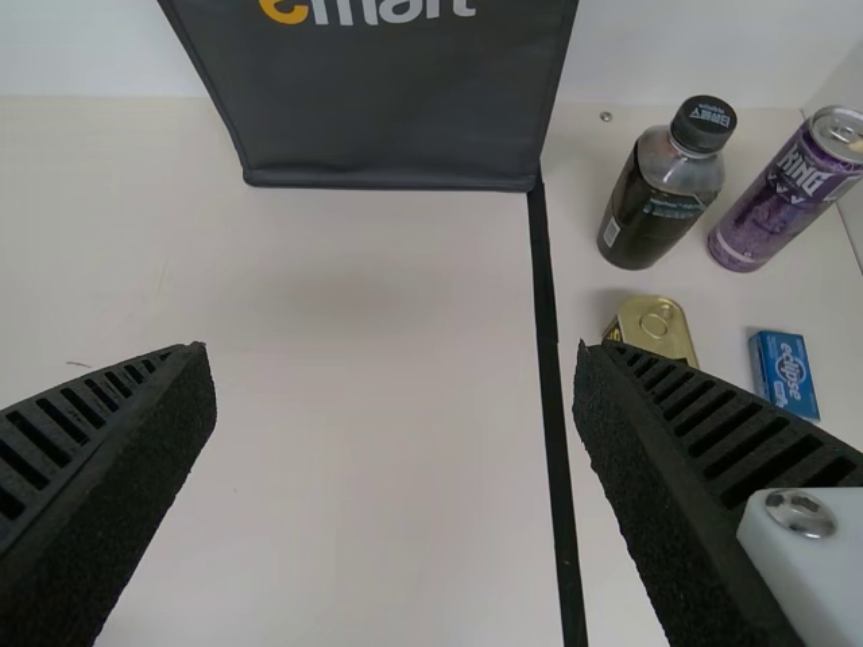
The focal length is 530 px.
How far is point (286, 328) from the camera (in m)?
0.475
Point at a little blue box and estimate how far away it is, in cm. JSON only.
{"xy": [786, 375], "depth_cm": 44.2}
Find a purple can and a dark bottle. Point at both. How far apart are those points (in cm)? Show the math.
Purple can: pixel (789, 188), depth ≈ 40.4 cm
Dark bottle: pixel (660, 196), depth ≈ 40.5 cm
Gap across the image ≈ 10.0 cm
Depth gap = 40.5 - 40.4 = 0.1 cm
Total distance = √(gap across the image² + depth gap²) = √(10.0² + 0.1²) = 10.0 cm
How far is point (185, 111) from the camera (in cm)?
58.2
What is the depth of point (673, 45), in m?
0.530
